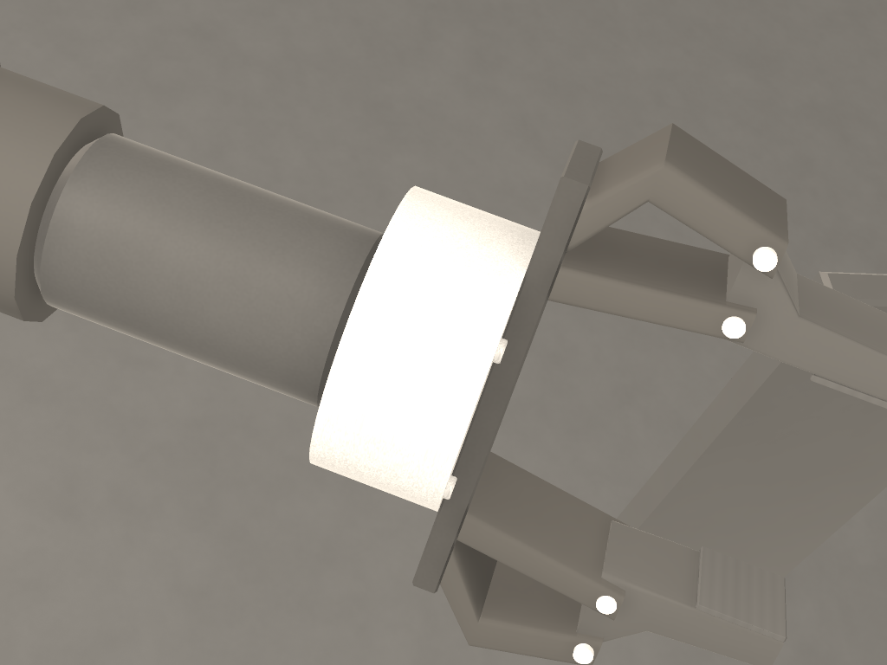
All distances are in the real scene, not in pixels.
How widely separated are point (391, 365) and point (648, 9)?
6.354 feet

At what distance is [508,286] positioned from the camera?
266mm

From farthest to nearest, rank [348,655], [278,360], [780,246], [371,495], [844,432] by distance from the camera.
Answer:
[371,495]
[348,655]
[844,432]
[278,360]
[780,246]

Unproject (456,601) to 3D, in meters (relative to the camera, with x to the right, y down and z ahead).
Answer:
(0.003, 0.060, 0.304)

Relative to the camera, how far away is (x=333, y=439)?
0.272 meters

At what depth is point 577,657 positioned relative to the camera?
301 millimetres

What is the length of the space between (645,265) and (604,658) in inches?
49.93

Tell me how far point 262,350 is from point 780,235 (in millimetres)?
106

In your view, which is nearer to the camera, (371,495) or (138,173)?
(138,173)

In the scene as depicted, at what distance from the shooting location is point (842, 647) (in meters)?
1.563

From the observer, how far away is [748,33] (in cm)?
213.3

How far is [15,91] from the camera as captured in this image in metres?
0.284

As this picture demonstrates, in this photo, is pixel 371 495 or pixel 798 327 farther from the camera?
pixel 371 495

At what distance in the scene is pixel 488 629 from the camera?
1.001ft

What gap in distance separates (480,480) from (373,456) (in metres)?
0.041

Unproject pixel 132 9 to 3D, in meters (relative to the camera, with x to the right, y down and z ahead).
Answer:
(-0.418, -0.433, 1.825)

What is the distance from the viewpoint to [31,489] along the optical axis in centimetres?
141.6

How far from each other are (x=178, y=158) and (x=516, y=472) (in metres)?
0.104

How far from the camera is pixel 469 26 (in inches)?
77.82

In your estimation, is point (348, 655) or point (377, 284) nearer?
point (377, 284)

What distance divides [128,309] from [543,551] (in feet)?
0.335

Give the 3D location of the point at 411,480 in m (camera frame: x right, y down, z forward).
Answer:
(-0.007, 0.030, 0.275)

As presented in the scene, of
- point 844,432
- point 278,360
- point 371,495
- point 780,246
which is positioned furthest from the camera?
point 371,495
